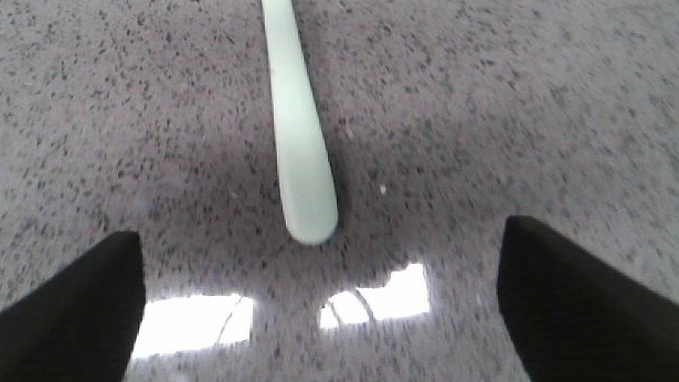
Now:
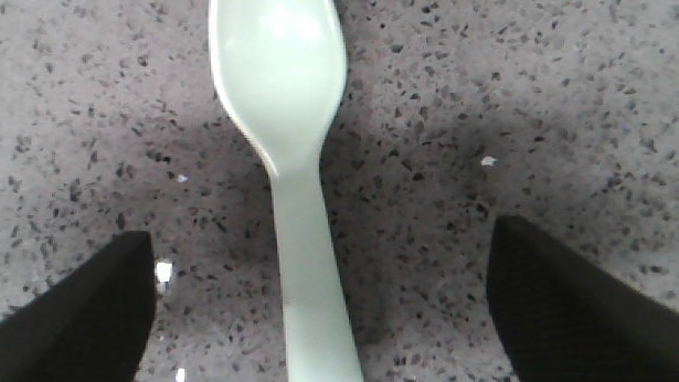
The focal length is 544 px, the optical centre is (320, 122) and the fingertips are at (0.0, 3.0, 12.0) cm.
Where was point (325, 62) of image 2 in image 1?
out of view
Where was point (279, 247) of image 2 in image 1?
[268, 45]
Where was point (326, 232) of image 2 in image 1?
[296, 33]
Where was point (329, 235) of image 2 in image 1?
[298, 36]
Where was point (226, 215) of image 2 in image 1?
[234, 33]
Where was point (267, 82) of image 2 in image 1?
out of view
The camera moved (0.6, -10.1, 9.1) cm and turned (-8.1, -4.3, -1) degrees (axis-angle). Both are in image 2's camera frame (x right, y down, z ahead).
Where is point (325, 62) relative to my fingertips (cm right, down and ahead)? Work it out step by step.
Same point in image 1: out of view, so can't triangulate
Depth ≈ 13.7 cm
Right of the camera = (x - centre x) * depth / focal length = (325 - 320) * 13.7 / 544 = 0.1 cm
Down from the camera = (y - centre y) * depth / focal length = (62 - 122) * 13.7 / 544 = -1.5 cm
Offset = (right, down, depth) - fingertips = (0.1, -1.5, 13.7) - (0.0, 3.0, 12.0) = (0.1, -4.5, 1.7) cm
Would the fingertips close on that exact spot? no
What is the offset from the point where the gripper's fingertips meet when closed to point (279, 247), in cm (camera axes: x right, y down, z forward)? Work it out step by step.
Same point in image 1: (268, 45)
Lens distortion: small
Corrected for the turn = (268, 45) rotated by (8.1, 4.3, 1) degrees = (310, -36)
Disparity in y = -36 - 247 = -283 px
Pixels from centre = -36 - 122 = -158 px
Depth = (focal length * move down - pixels from centre * move ahead) / disparity = (544 * (-10.1) - (-158) * 9.1) / (-283) = (-5494.4 - (-1437.8)) / (-283) = -4056.6 / (-283) = 14.3 cm
Right of the camera = (x - centre x) * depth / focal length = (279 - 320) * 14.3 / 544 = -1.1 cm
Down from the camera = (y - centre y) * depth / focal length = (247 - 122) * 14.3 / 544 = 3.3 cm
Offset = (right, down, depth) - fingertips = (-1.1, 3.3, 14.3) - (0.0, 3.0, 12.0) = (-1.1, 0.3, 2.3) cm
Would the fingertips close on that exact spot? no
